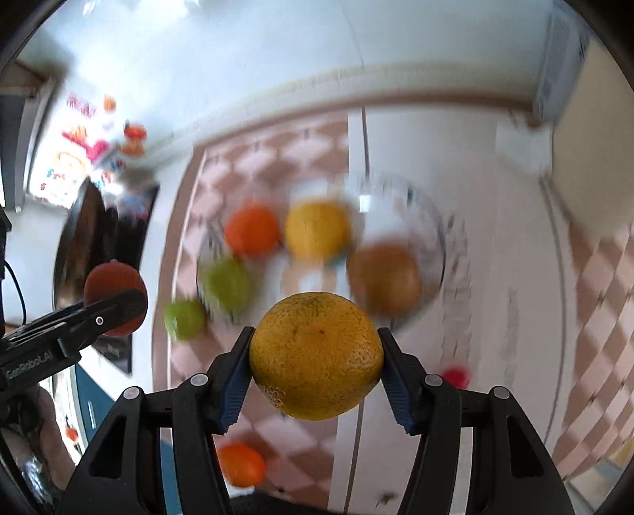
how far is it the point at (179,447) to the point at (144,309)
In millimetres, please. 133mm.
What is the distance between the camera and the point at (209,347), in millimetres? 284mm.
Please estimate how far the point at (208,340) lies from the point at (427,98). In millimetres, please. 443mm.
Is the point at (427,98) out past 100mm from the camera? Yes.
As seen in the photo, which lies farther from the camera: the point at (139,340) or the point at (179,447)? The point at (139,340).
Is the point at (208,340) less than 100mm away from where the picture was taken? No.
Between the point at (144,309) and the point at (313,167), what's closest to the camera? The point at (144,309).
